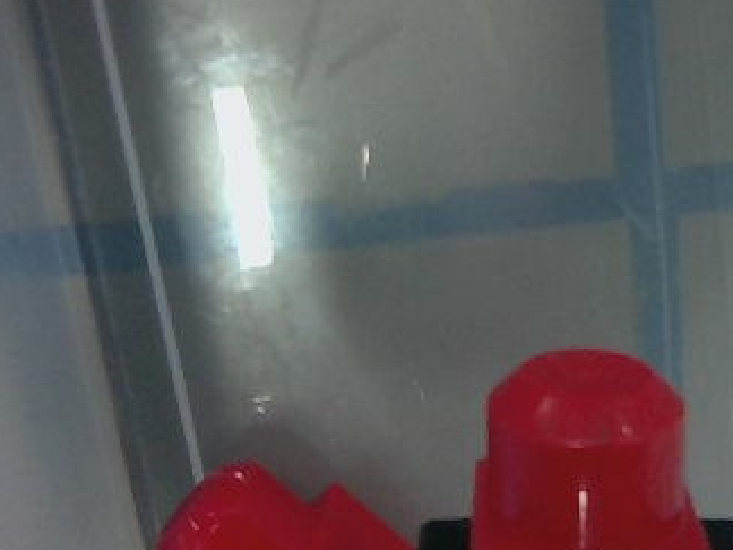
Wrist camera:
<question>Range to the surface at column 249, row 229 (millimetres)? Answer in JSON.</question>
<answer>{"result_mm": 214}</answer>
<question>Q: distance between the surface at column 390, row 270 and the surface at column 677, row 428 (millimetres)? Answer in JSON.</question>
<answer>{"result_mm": 84}</answer>
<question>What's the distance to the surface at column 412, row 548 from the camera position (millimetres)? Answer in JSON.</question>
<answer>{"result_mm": 222}</answer>
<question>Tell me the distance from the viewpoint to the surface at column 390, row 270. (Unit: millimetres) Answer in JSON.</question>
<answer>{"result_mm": 214}</answer>
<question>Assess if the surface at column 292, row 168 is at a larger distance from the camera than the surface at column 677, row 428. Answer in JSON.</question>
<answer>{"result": true}</answer>
